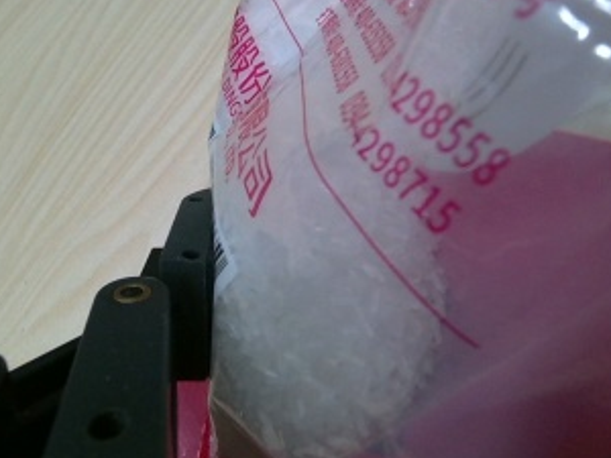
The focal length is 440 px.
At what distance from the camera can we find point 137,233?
0.192 meters

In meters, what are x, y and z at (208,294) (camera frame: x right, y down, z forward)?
(-0.017, 0.012, 0.077)

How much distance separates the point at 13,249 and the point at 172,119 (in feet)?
0.328

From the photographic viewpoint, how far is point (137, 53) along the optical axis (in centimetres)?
23.0

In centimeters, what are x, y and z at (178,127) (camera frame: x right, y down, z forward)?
(-6.2, -4.9, 20.8)

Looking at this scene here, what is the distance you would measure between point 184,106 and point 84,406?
186mm

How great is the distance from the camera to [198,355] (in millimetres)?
77

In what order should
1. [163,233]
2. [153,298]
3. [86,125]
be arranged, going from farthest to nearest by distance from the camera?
1. [86,125]
2. [163,233]
3. [153,298]

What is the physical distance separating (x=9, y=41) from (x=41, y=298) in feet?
0.564

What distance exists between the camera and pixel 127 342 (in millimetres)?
58

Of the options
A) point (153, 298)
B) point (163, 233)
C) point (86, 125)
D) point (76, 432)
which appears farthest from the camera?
point (86, 125)

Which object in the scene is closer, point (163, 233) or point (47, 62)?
point (163, 233)

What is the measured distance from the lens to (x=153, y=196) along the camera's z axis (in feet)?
0.649

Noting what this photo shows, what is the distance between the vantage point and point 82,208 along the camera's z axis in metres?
0.201

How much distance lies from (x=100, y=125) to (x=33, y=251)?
7.1cm

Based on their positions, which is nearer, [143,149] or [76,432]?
[76,432]

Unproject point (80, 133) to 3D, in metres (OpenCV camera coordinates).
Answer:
(-0.117, -0.050, 0.218)

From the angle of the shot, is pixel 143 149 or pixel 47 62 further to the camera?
pixel 47 62

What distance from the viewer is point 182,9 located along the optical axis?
0.235 metres

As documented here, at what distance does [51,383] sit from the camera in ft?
0.207

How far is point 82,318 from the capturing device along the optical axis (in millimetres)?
182

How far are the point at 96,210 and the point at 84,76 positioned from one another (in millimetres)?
85

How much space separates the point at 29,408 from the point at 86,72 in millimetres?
221
